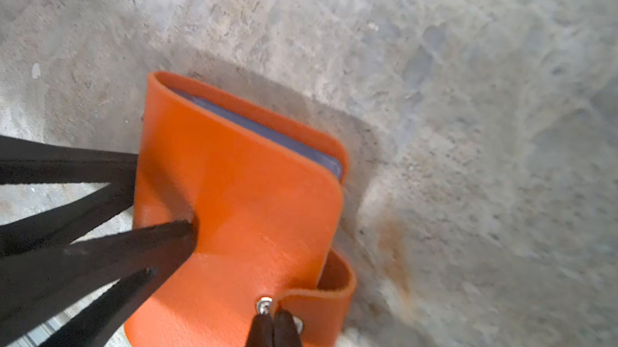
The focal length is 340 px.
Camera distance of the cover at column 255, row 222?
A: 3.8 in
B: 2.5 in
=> A
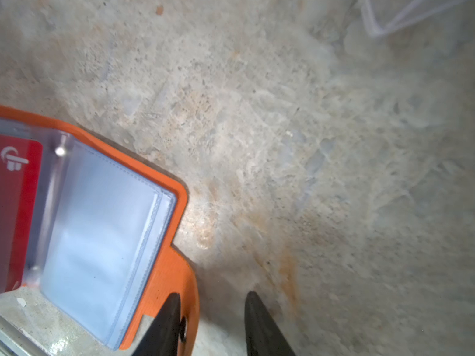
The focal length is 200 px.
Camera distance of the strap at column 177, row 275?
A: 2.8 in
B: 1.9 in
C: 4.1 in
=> C
